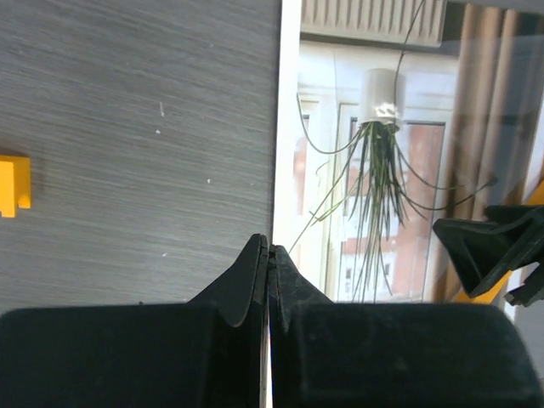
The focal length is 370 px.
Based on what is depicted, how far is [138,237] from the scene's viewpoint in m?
0.304

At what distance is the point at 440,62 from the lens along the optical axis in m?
0.337

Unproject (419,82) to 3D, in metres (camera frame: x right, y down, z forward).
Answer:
(0.137, -0.113, 0.336)

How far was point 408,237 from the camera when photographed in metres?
0.365

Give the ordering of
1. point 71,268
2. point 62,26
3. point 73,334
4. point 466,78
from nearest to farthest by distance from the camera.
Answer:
point 73,334, point 62,26, point 71,268, point 466,78

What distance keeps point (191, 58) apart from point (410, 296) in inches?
12.22

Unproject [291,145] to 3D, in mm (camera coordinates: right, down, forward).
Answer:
(18, -51, 319)

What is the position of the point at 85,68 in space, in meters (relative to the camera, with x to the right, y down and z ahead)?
(-0.137, -0.100, 0.269)

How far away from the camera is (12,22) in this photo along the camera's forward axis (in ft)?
0.829

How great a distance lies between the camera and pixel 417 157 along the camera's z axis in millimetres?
350

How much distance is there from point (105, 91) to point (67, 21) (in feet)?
0.170

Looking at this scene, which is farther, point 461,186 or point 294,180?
point 461,186

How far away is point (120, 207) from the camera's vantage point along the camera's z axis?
296 millimetres

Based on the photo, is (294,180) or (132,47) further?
(294,180)

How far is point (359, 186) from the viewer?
1.120ft

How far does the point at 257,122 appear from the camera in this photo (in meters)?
0.309

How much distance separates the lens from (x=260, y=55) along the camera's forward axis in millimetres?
298

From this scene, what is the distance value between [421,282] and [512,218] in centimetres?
10.7

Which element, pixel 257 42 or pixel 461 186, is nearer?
pixel 257 42

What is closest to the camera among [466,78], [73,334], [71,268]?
[73,334]

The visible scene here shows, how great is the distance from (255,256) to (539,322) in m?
0.484

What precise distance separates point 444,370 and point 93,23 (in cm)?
30.9

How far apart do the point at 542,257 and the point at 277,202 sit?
0.684 feet
